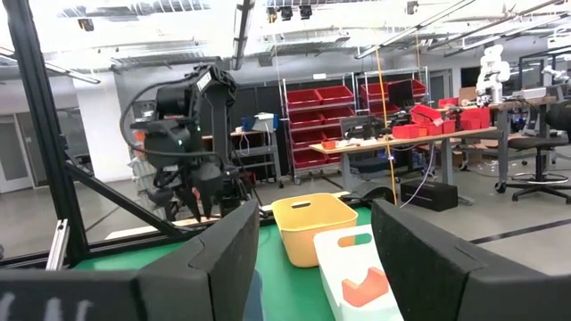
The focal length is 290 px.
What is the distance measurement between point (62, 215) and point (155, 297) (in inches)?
29.91

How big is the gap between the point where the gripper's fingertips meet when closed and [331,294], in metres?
0.285

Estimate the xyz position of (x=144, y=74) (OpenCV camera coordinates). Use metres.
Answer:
(-2.427, -1.516, 4.968)

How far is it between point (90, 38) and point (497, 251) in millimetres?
5049

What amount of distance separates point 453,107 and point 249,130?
2.297m

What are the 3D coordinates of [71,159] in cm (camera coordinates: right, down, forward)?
(-47.0, -0.7, 63.1)

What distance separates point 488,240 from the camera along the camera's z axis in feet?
6.837

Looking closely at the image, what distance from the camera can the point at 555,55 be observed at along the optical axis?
16.762ft

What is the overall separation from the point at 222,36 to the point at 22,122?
352.7cm

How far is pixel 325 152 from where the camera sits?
2.621m

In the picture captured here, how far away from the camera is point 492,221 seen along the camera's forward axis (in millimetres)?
2372

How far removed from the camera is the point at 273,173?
4003mm

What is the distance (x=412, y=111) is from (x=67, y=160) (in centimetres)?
277.9

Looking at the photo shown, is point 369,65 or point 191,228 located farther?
point 369,65

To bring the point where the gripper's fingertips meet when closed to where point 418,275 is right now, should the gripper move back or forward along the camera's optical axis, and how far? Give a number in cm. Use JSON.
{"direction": "back", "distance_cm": 3.5}

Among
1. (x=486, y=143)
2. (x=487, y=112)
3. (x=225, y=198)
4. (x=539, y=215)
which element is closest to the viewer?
(x=225, y=198)

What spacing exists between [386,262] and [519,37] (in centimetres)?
687.3

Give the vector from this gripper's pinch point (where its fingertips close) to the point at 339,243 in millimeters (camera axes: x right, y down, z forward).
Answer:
(75, 111, 352)

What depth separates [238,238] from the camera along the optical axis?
0.251 feet

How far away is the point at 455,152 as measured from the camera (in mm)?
3709

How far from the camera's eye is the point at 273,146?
12.369 feet

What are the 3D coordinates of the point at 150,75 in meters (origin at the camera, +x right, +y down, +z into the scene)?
(-2.341, -1.505, 4.983)

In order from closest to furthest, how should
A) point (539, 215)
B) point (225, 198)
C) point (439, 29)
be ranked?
point (225, 198)
point (539, 215)
point (439, 29)

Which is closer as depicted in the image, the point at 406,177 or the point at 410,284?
the point at 410,284

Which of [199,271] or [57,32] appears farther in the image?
[57,32]

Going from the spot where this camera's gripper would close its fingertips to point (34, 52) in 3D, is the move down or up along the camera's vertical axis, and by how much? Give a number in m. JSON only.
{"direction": "up", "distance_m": 0.243}

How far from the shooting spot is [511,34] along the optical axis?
190.97 inches
